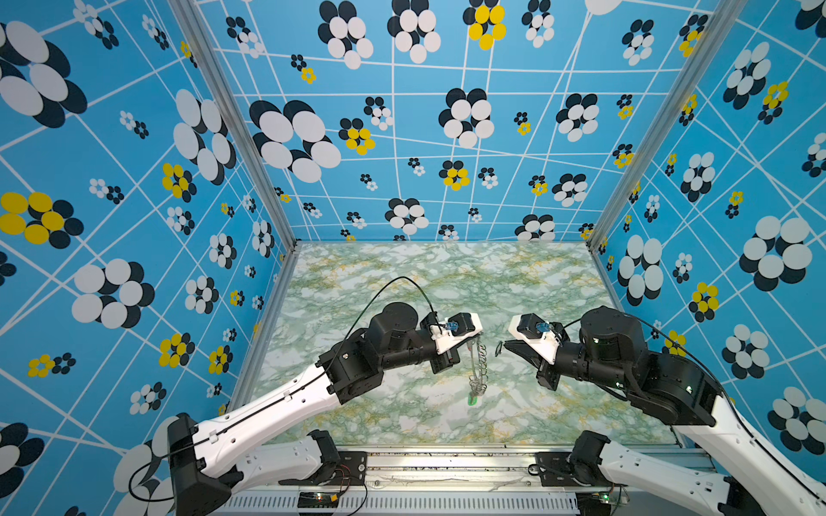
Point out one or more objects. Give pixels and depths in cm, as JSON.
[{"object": "aluminium front rail frame", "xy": [402, 483], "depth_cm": 73.2}]
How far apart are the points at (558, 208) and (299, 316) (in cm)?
95.2
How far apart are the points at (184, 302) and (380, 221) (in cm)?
65.5
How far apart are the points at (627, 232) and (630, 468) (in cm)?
75.6
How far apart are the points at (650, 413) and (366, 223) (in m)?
1.01
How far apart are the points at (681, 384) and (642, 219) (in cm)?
75.8
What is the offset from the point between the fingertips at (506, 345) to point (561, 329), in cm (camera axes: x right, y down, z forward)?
8.0, -4.2, -6.0
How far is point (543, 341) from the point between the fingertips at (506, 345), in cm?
13.2
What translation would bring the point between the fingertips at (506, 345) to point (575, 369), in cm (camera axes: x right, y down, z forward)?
7.8, 1.0, -11.6
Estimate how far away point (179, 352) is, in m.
0.71
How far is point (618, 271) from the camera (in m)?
1.12
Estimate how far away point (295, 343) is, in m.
0.96
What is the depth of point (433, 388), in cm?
87.5
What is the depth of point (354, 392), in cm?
47.6
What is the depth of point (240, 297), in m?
0.95
